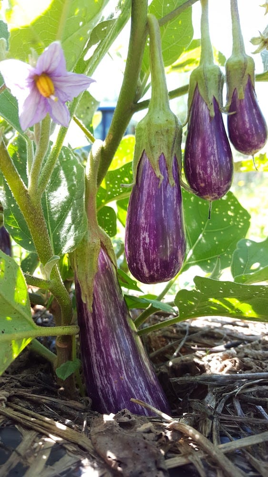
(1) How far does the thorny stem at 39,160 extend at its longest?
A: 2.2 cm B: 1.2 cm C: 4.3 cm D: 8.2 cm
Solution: C: 4.3 cm
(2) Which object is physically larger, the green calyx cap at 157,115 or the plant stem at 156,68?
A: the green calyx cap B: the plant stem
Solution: A: the green calyx cap
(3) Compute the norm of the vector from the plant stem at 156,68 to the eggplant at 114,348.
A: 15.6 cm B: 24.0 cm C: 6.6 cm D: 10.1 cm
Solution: A: 15.6 cm
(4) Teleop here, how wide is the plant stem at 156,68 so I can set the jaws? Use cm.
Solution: 0.8 cm.
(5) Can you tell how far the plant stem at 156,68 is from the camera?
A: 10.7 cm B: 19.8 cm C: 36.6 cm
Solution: C: 36.6 cm
